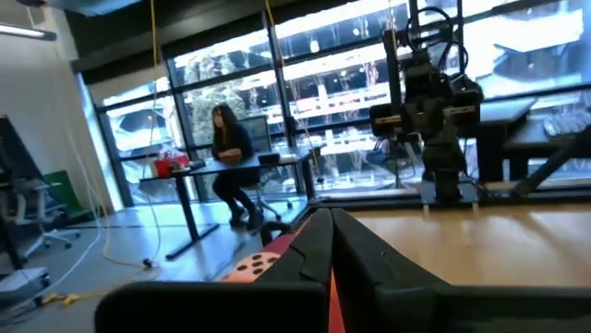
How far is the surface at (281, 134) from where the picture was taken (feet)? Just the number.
10.1
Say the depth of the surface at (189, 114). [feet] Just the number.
11.1
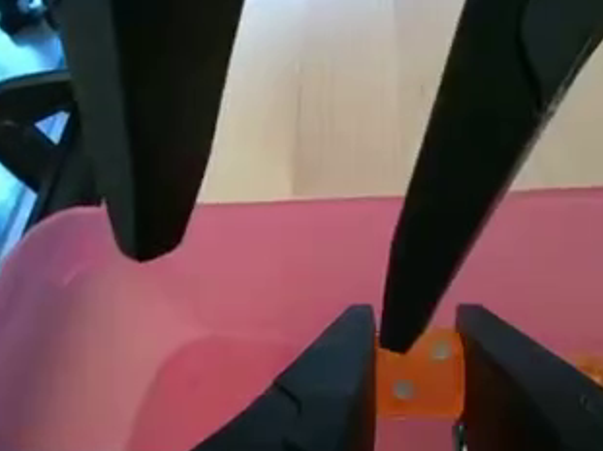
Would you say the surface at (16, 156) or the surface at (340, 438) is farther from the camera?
surface at (16, 156)
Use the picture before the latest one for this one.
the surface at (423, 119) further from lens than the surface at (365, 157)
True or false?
False.
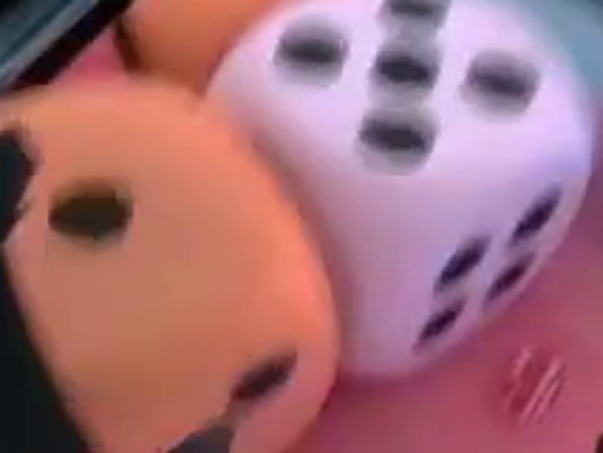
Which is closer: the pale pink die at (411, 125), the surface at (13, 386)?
surface at (13, 386)
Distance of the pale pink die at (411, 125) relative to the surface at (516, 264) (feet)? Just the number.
0.2
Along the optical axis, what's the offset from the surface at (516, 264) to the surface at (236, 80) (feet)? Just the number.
-0.1
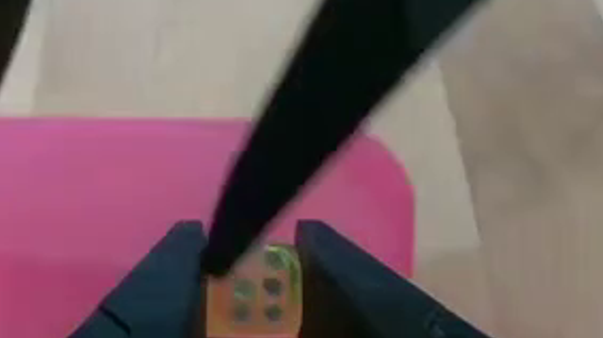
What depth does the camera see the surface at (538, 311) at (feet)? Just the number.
0.6
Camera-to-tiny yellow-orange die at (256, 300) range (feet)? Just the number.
0.3
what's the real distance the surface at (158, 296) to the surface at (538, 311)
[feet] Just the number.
0.4
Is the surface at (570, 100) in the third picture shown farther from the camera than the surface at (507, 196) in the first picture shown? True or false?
False.
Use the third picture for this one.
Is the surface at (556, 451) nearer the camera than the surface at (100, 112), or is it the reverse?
surface at (100, 112)
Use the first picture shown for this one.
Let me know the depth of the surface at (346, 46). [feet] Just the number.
8.7
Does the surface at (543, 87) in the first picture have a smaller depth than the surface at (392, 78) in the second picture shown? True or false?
False.
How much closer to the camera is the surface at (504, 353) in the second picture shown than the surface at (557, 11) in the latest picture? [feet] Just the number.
0.5
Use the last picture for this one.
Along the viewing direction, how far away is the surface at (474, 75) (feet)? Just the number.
0.7
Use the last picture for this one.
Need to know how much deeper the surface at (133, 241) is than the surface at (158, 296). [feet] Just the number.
0.4
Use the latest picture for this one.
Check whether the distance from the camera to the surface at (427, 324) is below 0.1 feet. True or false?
False.
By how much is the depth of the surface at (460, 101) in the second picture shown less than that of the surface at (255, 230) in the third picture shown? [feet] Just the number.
0.4
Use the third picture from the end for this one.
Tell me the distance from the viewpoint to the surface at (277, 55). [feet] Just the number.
1.1
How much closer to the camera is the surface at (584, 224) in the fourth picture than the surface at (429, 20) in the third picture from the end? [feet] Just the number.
0.4
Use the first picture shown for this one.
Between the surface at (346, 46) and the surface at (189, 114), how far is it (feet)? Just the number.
6.1
